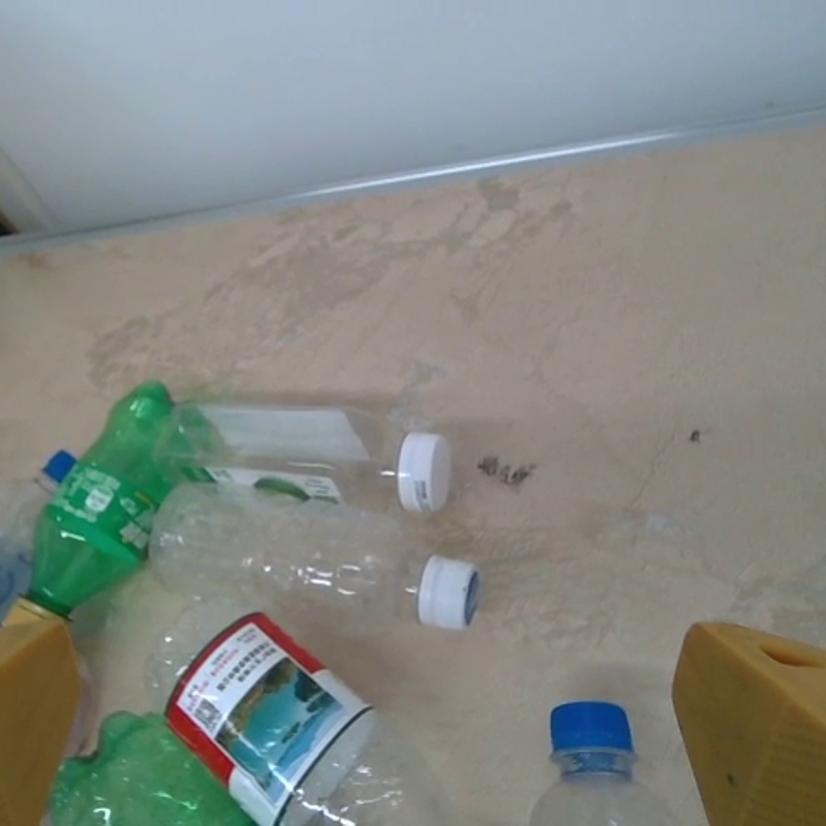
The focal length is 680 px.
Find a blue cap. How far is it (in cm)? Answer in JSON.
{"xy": [589, 723], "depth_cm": 25.4}
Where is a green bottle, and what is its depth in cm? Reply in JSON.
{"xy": [95, 525], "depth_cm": 36.9}
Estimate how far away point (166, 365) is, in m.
0.51
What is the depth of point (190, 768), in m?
0.29
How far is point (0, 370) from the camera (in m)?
0.57
